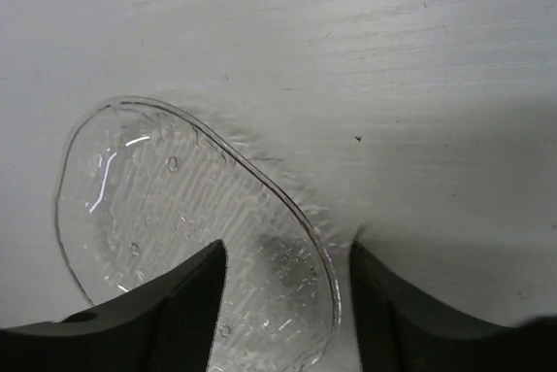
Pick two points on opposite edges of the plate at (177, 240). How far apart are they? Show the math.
Real size ≈ 16.4 cm
Opposite edges: (67, 147), (320, 356)
Apparent size = sqrt((320 - 67)^2 + (356 - 147)^2) = 328 px
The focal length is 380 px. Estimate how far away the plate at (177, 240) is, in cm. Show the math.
Depth = focal length * real size / apparent size = 380 * 16.4 / 328 = 19.0 cm
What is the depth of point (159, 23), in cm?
14.4
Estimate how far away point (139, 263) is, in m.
0.202
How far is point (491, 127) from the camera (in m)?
0.111
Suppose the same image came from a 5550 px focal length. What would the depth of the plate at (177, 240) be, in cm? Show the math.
Depth = focal length * real size / apparent size = 5550 * 16.4 / 328 = 277.5 cm
